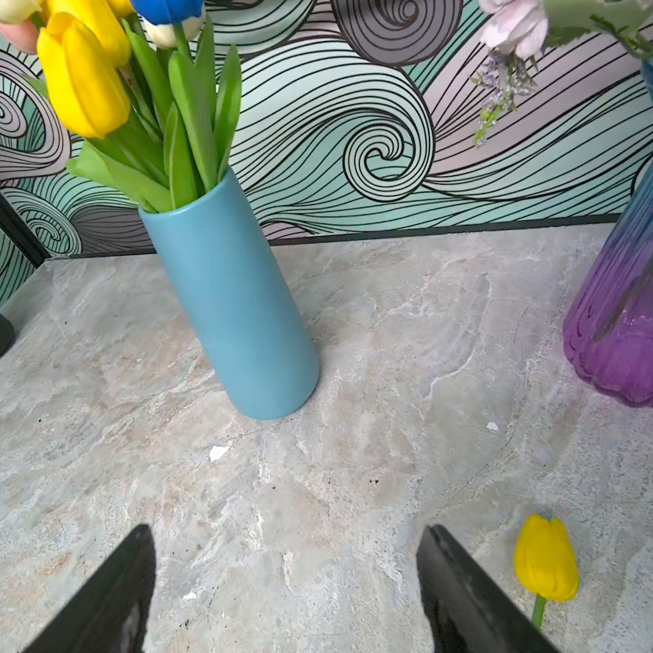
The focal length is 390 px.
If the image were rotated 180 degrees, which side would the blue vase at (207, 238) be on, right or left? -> Right
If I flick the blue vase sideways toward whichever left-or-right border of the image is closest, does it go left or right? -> Left
